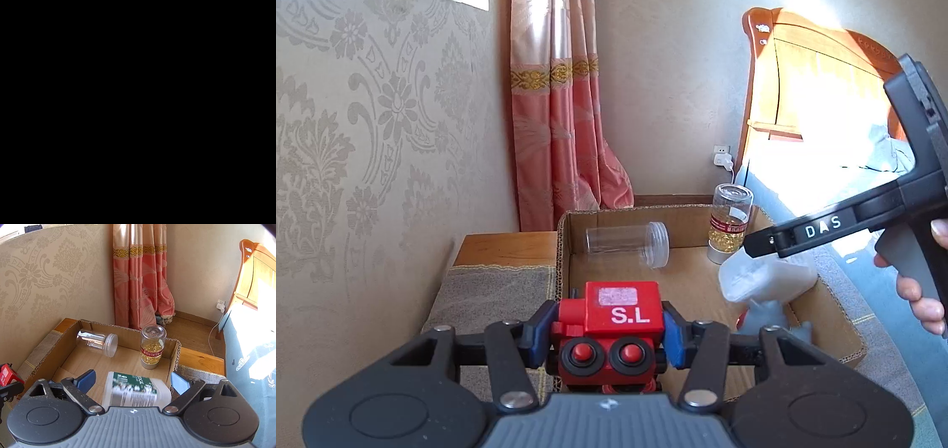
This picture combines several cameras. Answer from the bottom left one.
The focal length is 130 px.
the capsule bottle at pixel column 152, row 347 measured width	4.4 cm
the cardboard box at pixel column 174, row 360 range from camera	23.3 cm
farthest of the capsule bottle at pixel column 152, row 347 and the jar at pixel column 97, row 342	the jar
